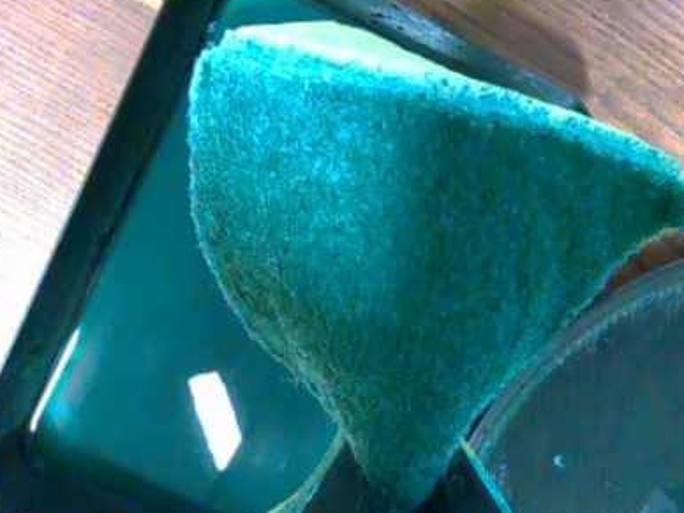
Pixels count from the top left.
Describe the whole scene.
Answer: A soft, fuzzy teal piece of material is pinched at the bottom of the view and fans out over a dark-rimmed rectangular tray with a shiny teal inside. A dark round object is partly visible at the lower right. Wood-grain surface shows around them.
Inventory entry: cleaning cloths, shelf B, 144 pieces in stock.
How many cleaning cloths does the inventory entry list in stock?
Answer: The entry lists 144 pieces in stock.
Depth estimate for the green sponge seen at (x=397, y=247), please. I need it in centimeters.
Answer: roughly 6.8 centimetres
Need depth of point (x=166, y=90) from the camera. I need it in centimeters.
Answer: roughly 26.7 centimetres
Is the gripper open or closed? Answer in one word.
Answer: Closed
dist point (x=409, y=122) to point (x=191, y=341), in centimeters?
Answer: roughly 24.3 centimetres
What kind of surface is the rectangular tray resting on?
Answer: The rectangular tray is on a surface with a wood grain.
Let me check the distance from the green sponge seen at (x=397, y=247) to point (x=166, y=90). I need it in centimeters.
Answer: roughly 22.8 centimetres
